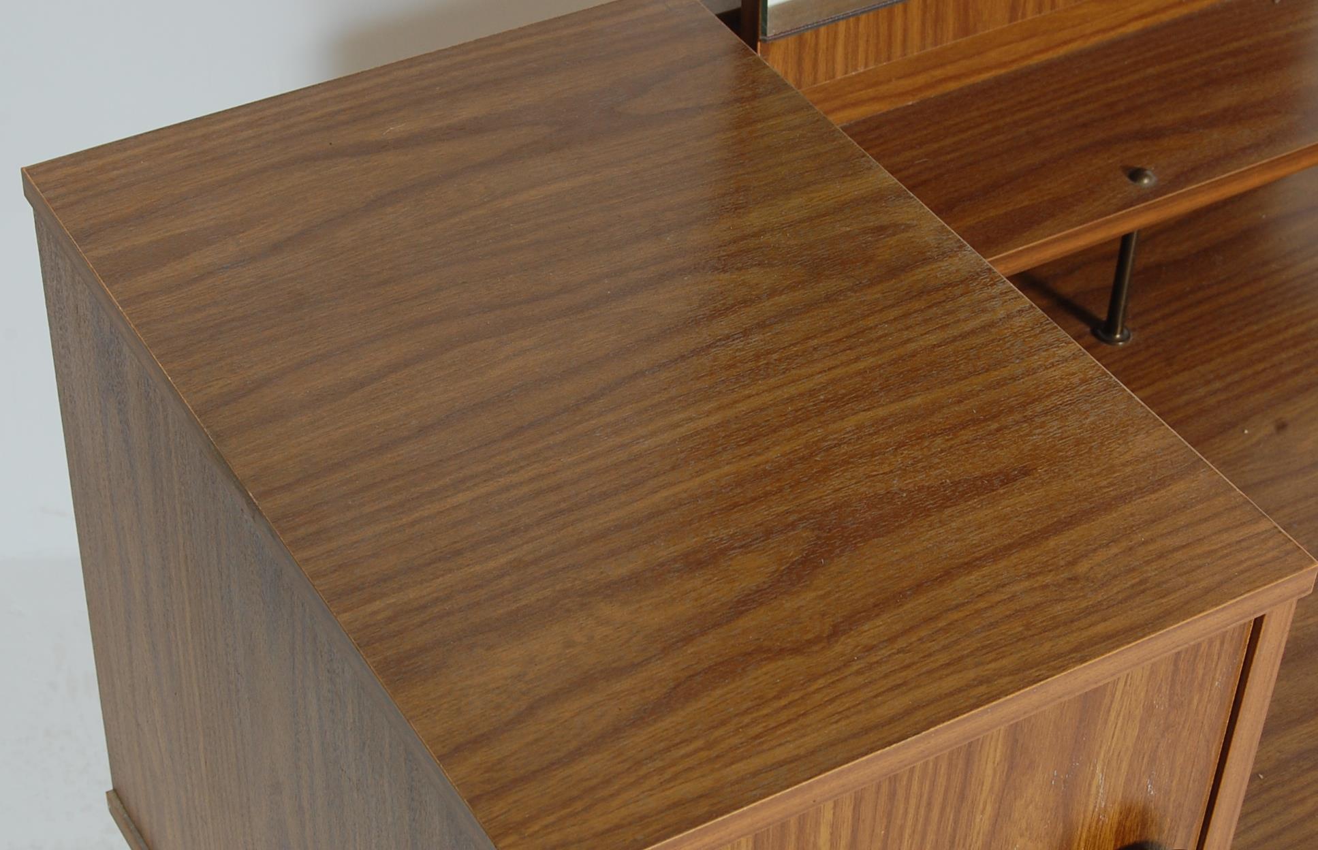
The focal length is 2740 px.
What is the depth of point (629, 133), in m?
1.55
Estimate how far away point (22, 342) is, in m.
1.99
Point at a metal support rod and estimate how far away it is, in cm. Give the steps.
Location: (1119, 295)
Endpoints: (1110, 344), (1131, 232)
Apparent size = √((1131 - 1110)² + (344 - 232)²) = 114 px
Physical size ≈ 8.0 cm
Distance = focal length · physical size / apparent size = 2740 · 8.0 / 114 = 192.3 cm
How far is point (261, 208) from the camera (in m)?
1.49
